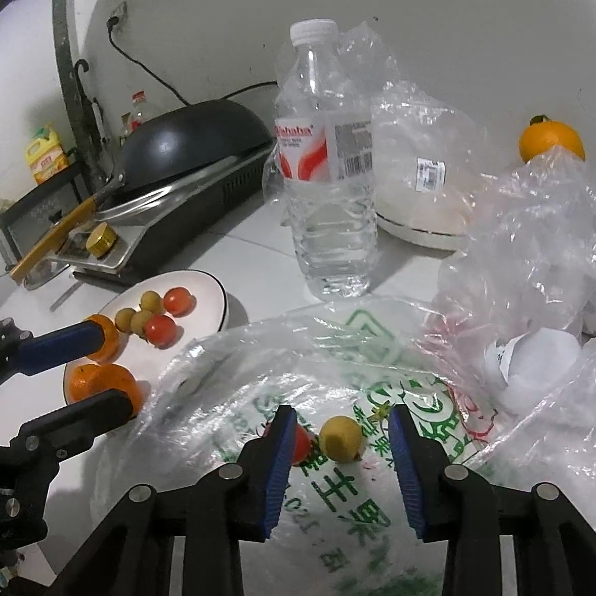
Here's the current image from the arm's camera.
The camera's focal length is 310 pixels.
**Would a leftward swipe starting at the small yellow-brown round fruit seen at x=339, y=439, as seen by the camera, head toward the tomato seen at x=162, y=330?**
yes

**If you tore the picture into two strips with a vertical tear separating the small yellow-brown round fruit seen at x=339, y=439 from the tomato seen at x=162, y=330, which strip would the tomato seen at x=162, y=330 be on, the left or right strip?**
left

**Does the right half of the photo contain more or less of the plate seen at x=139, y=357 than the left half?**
less

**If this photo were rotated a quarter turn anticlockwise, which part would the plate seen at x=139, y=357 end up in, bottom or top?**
bottom

